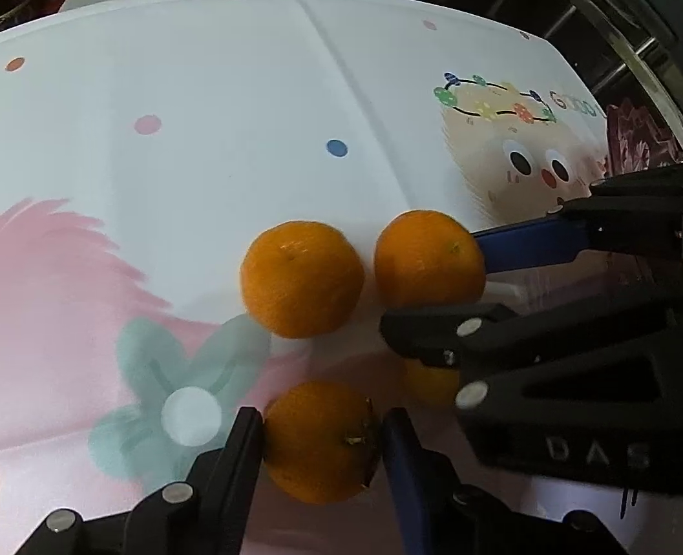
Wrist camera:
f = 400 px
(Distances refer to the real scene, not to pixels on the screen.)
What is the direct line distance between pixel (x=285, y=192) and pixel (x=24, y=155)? It comes to 127 mm.
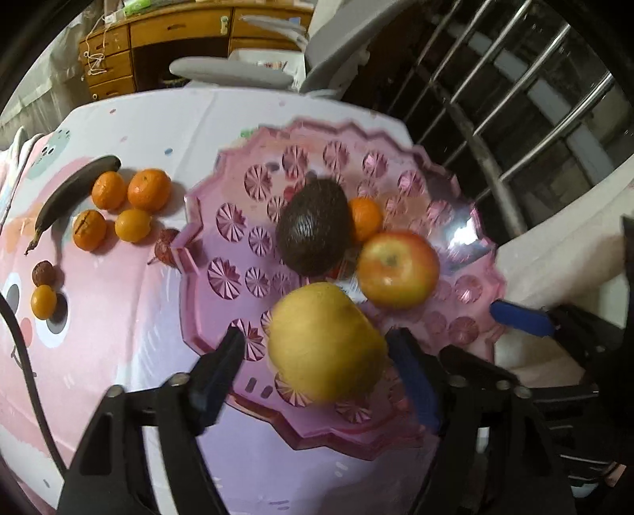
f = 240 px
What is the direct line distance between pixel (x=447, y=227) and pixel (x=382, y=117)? It comes to 256 mm.
